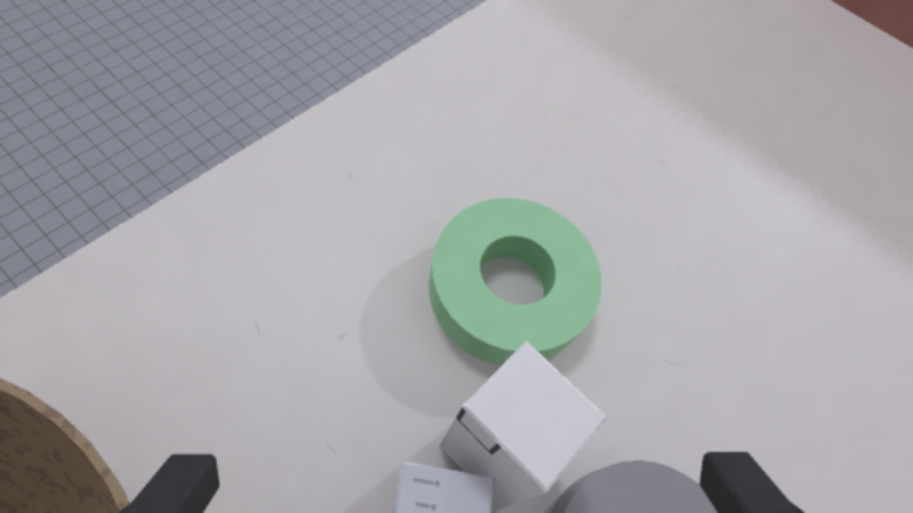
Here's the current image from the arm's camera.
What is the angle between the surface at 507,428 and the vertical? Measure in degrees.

90

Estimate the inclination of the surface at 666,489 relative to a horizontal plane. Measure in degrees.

0

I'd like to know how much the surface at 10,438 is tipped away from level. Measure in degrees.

64

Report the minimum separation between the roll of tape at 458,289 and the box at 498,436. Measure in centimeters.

1.3

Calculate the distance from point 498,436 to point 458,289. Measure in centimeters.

7.9

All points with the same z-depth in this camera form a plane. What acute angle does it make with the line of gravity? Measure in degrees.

61

